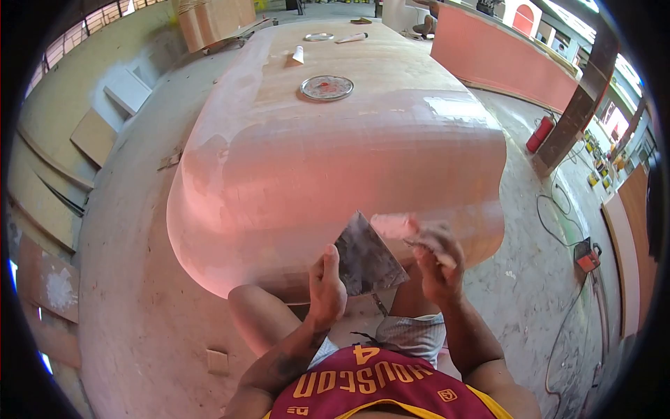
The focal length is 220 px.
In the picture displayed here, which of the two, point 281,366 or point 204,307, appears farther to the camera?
point 204,307

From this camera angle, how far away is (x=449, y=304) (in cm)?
25.3

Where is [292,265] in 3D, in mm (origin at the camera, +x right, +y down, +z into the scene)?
(-108, 145, 507)

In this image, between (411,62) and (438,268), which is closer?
(438,268)

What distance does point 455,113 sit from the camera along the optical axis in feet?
1.67

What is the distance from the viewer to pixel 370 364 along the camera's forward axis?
0.32m

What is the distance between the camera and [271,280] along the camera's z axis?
500 mm

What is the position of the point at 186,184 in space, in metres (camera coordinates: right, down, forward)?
(-0.392, -0.058, 0.461)

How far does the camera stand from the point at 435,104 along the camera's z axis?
1.732 feet

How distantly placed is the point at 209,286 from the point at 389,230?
1.774 ft

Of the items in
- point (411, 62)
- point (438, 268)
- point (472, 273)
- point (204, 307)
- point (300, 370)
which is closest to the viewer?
point (438, 268)

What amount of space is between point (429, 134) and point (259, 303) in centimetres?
55.7

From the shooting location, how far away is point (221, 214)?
1.592 feet

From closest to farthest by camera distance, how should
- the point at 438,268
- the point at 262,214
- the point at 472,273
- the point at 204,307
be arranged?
the point at 438,268 < the point at 262,214 < the point at 204,307 < the point at 472,273

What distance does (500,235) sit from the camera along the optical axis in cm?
55.8

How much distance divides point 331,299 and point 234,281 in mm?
322

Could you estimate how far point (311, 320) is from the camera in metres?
0.30

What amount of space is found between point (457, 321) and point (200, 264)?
62.0cm

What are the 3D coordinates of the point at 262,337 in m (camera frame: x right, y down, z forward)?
(-0.155, 0.277, 0.372)

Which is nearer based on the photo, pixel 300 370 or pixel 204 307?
pixel 300 370

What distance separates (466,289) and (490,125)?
73.3 centimetres

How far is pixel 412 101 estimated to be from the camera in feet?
1.73

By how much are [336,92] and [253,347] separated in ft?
2.22
